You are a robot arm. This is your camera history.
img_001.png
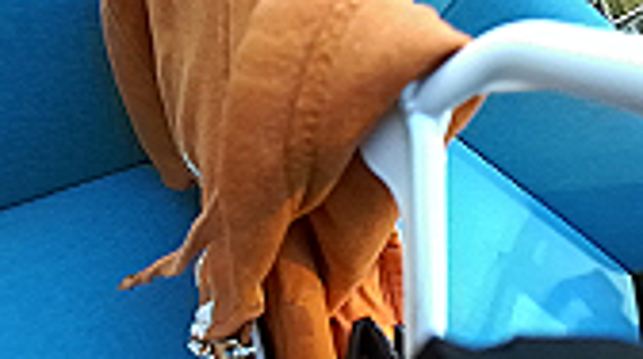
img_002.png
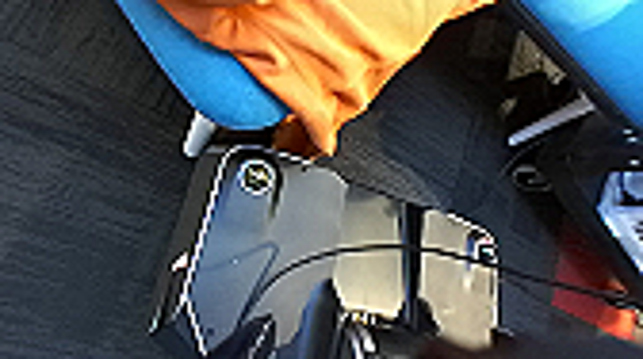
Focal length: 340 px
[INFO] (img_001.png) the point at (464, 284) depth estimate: 63.2 cm
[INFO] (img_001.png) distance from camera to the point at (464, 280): 63.5 cm
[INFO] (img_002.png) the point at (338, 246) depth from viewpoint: 58.9 cm
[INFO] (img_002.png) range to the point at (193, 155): 70.6 cm
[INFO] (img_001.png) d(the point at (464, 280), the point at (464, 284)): 0.7 cm
